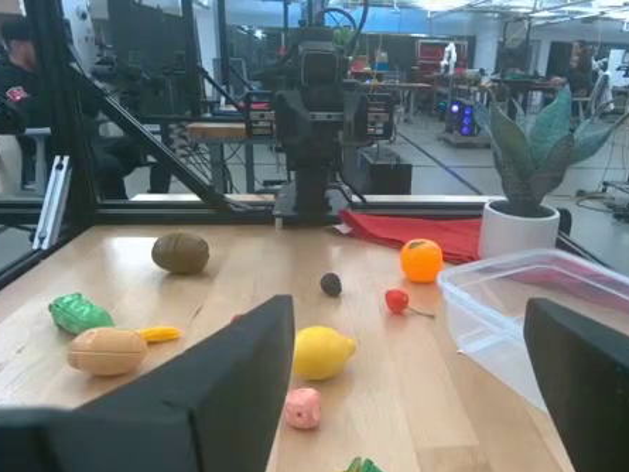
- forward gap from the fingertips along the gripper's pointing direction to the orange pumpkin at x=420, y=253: 41.9 cm
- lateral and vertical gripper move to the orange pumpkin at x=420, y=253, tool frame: right 5.4 cm, down 14.1 cm
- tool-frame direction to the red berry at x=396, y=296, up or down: down
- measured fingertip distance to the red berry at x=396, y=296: 38.1 cm
